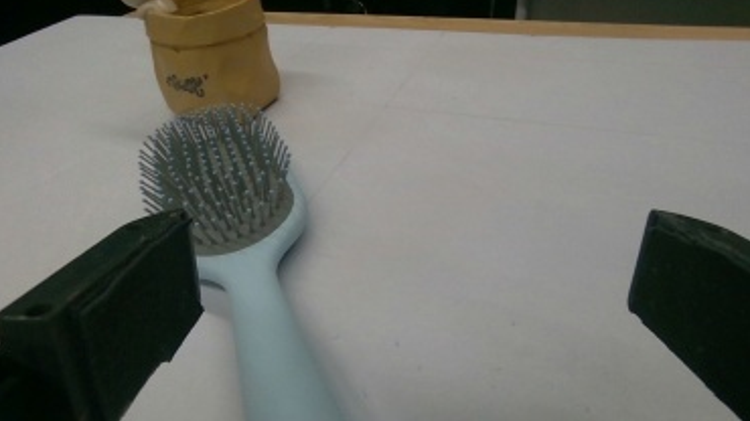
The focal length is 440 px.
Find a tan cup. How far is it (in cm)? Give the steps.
Position in the image: (213, 65)
Edge pixels: (155, 62), (266, 39)
Size in pixels = sqrt((266 - 155)^2 + (62 - 39)^2) = 113 px
Physical size: about 7.6 cm
Depth = focal length * physical size / size in pixels = 440 * 7.6 / 113 = 29.6 cm
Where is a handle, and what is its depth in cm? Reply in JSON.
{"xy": [294, 419], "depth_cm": 12.7}
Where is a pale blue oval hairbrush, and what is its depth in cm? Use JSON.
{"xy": [213, 156], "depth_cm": 20.7}
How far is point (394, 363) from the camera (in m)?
0.162
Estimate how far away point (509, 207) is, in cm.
21.9
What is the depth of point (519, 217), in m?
0.213
